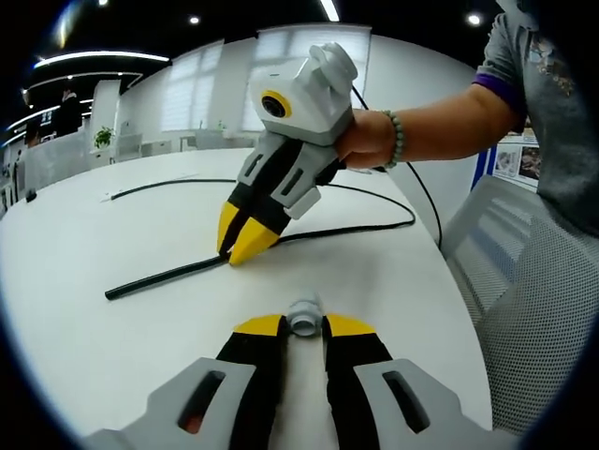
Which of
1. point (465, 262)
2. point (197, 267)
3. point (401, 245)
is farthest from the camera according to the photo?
point (465, 262)

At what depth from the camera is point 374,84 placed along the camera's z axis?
72.92 inches

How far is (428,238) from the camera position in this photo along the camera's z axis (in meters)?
0.32

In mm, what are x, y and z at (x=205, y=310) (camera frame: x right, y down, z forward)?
(-70, 60, 120)

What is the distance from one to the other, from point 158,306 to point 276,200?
130 millimetres

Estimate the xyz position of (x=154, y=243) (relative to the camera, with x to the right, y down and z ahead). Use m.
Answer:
(-0.165, 0.019, 0.175)

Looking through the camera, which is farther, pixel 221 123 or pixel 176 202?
pixel 221 123

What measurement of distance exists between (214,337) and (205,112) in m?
3.74

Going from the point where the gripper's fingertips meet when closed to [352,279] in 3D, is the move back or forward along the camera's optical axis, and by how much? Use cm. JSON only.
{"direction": "forward", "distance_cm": 6.8}

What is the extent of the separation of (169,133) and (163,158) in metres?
3.65

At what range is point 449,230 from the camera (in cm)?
29.4

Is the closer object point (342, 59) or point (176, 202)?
point (342, 59)

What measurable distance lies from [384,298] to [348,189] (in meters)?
0.44

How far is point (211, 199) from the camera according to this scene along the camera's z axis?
32.4 centimetres

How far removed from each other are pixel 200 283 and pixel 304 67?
18.7 cm

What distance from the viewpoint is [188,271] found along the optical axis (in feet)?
0.49

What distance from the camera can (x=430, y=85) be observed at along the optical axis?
1584 millimetres

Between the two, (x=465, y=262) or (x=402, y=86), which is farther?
(x=402, y=86)

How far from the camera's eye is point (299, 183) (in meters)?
0.16

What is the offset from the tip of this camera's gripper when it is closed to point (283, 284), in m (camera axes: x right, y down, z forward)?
(-0.020, -0.009, 0.048)

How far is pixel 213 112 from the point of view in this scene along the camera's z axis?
2697mm

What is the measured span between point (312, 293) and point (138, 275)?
0.516 ft

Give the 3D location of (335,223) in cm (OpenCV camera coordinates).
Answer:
(5.1, -0.5, 30.8)

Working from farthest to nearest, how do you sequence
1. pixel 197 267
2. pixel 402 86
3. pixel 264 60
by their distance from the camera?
pixel 264 60
pixel 402 86
pixel 197 267

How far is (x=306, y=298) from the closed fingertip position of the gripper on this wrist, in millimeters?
21

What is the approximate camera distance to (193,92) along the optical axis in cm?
270.0

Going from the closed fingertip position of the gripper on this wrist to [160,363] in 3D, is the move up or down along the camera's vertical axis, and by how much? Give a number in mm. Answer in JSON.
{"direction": "down", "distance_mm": 21}
